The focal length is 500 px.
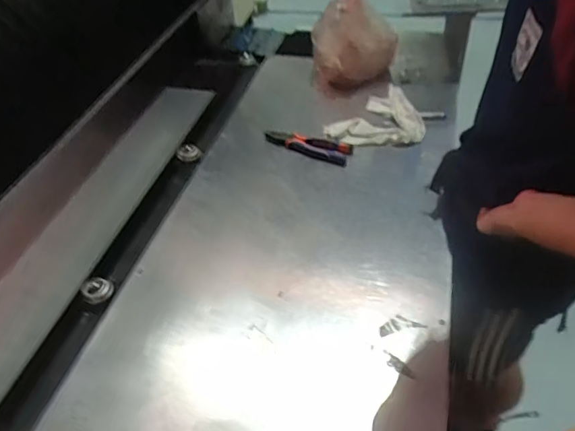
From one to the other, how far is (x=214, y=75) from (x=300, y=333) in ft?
2.310

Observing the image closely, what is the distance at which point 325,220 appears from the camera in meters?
0.861

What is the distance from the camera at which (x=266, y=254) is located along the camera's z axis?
82.1 centimetres

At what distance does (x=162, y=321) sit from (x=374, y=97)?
2.121 ft

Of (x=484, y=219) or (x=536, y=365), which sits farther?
(x=536, y=365)

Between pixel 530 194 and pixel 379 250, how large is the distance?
265mm

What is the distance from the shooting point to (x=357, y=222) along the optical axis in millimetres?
856

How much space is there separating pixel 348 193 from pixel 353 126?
0.181 meters

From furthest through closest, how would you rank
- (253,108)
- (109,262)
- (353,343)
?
(253,108)
(109,262)
(353,343)

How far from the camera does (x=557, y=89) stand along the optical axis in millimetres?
632

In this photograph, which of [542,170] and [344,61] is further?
[344,61]

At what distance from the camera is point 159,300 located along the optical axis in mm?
775

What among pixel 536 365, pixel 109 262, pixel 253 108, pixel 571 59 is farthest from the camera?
pixel 536 365

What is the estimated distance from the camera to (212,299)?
776 mm

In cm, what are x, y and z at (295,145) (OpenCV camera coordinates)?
(1.6, -14.1, 99.1)

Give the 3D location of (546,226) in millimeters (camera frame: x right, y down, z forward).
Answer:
(295, 13, 558)

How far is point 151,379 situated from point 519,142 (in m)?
0.628

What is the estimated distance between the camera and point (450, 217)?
83.9 cm

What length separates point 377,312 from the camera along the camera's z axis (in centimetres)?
72.9

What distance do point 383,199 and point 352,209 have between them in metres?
0.059

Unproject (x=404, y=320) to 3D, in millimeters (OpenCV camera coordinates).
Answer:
(171, 154, 722)

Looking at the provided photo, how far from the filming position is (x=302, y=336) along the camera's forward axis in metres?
0.729

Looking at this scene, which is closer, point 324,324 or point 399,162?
point 324,324
